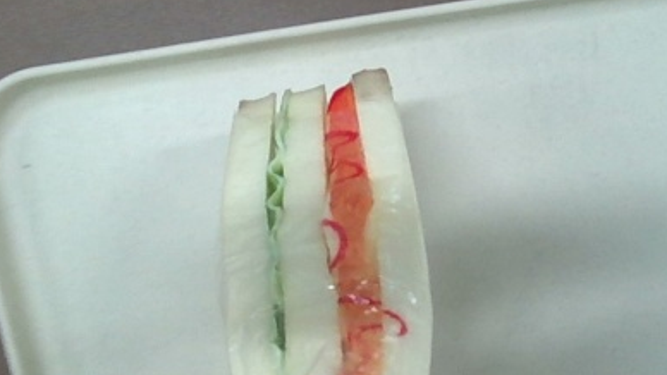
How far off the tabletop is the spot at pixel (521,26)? 0 mm.
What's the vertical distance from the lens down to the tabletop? 254 mm.
